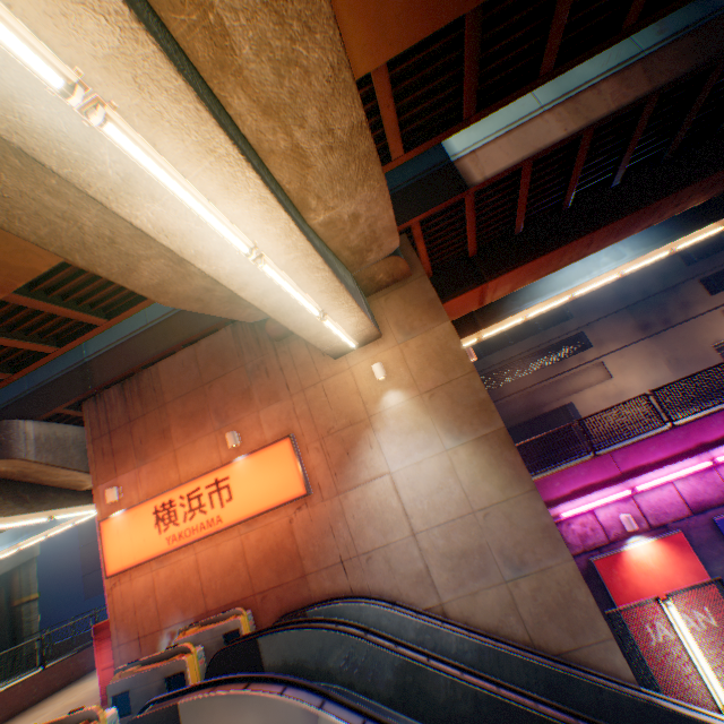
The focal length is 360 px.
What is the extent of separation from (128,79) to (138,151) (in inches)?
21.6

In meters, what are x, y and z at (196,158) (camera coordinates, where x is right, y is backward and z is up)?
(-1.68, -3.67, 2.06)

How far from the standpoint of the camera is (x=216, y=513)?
32.8 feet

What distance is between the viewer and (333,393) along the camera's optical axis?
1004 centimetres

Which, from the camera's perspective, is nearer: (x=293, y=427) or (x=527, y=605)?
(x=527, y=605)

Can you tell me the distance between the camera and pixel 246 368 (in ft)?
36.1

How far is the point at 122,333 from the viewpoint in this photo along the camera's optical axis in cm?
1279

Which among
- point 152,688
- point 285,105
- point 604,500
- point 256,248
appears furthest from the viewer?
point 604,500

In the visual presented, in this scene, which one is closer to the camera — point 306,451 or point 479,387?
point 479,387

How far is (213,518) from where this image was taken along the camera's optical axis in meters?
9.98

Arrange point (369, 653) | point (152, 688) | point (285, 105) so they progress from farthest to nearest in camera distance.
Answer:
point (152, 688) > point (369, 653) > point (285, 105)

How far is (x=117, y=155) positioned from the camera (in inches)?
133

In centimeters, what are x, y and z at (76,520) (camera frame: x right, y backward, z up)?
(-1858, -2355, -1034)

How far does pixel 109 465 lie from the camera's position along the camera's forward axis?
1160 cm

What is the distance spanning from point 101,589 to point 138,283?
159 ft

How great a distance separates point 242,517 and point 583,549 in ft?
33.5

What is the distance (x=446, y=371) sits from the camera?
930 centimetres

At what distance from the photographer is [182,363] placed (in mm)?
11703

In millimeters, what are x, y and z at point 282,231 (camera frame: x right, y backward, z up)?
(-1104, -5012, 1809)

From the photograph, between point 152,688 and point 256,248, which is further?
point 152,688

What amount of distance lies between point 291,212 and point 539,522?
8.02m

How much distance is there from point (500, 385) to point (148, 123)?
34.0 m

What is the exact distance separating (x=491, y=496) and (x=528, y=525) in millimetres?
946
